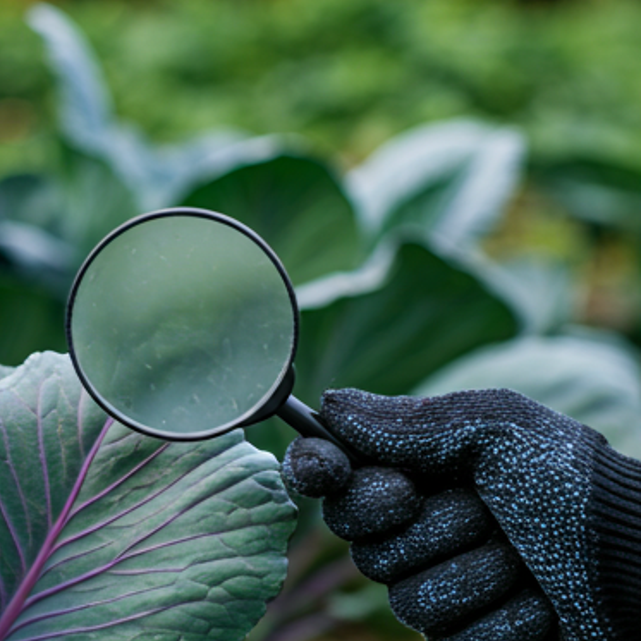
The width across the black metal frame works out to three inches.
From the image, the width of the magnifying glass is estimated at three inches.
Out of the broad blue-green leaf near column 389, row 329 and the magnifying glass handle, the one further from the camera is the broad blue-green leaf.
